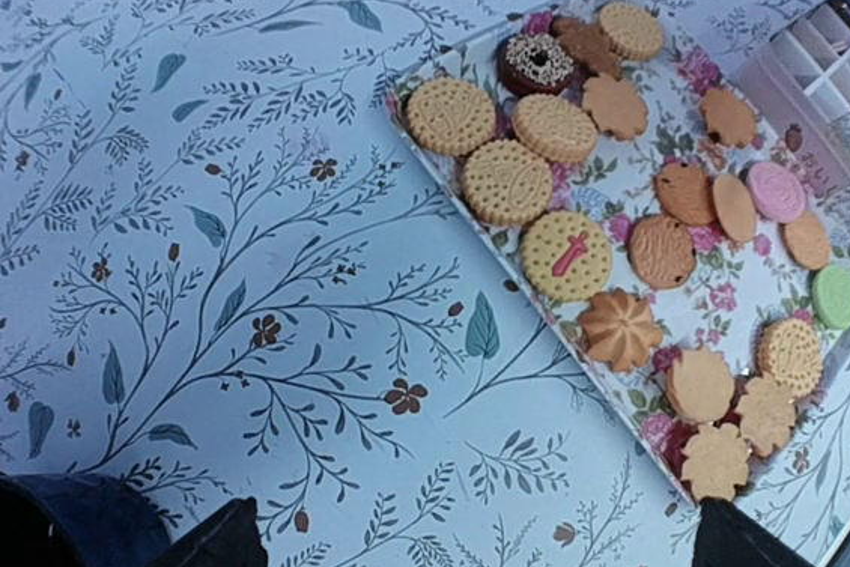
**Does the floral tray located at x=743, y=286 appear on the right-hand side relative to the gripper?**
yes

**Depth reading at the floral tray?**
About 27.5 centimeters from the camera.

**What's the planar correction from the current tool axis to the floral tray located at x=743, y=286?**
Move the gripper 15.6 centimeters to the right and 3.7 centimeters down.

